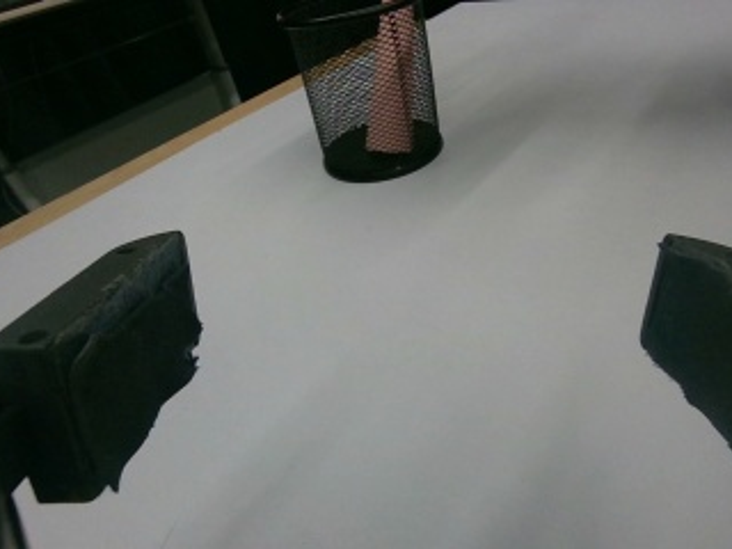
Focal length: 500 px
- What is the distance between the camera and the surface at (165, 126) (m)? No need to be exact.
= 1.74
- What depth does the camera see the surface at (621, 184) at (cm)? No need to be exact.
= 26
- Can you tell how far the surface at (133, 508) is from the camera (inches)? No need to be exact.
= 7
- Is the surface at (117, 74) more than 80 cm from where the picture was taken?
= yes
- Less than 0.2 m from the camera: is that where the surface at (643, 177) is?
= no
